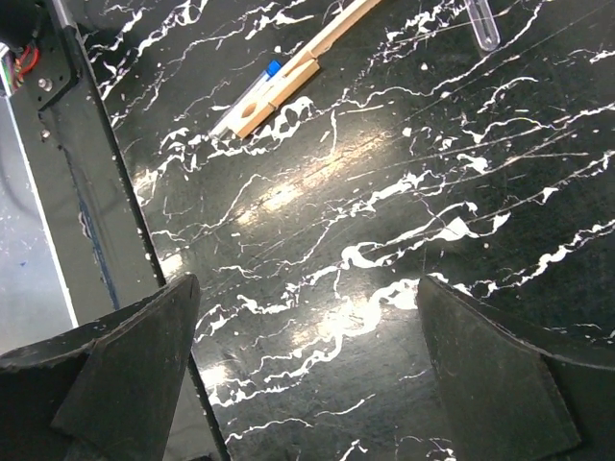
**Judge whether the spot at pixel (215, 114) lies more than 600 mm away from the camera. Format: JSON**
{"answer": false}

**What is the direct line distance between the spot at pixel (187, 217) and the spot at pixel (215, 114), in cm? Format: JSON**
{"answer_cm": 9.8}

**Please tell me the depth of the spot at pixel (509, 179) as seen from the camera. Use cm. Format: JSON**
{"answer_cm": 25.1}

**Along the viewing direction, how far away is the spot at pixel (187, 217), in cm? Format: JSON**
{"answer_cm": 35.2}

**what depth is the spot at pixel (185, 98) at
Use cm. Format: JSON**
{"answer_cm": 35.7}

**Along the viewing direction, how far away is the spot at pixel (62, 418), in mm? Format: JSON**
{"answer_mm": 68}

